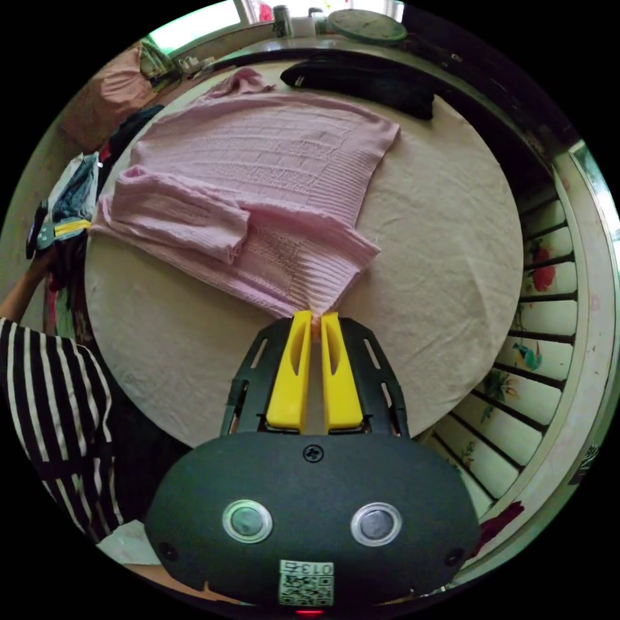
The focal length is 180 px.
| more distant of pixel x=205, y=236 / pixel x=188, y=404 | pixel x=188, y=404 |
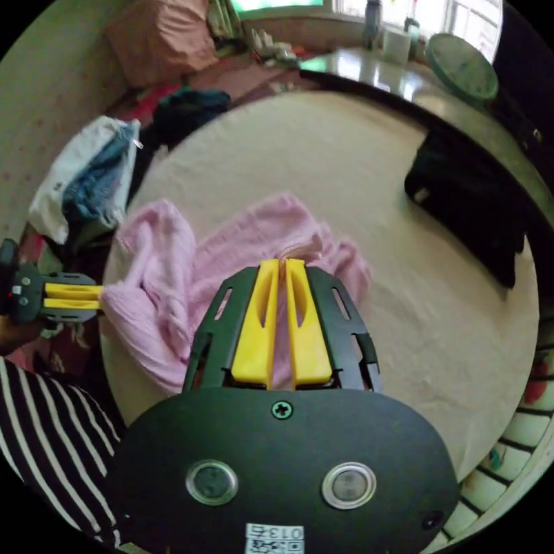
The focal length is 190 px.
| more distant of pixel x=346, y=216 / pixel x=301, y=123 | pixel x=301, y=123 |
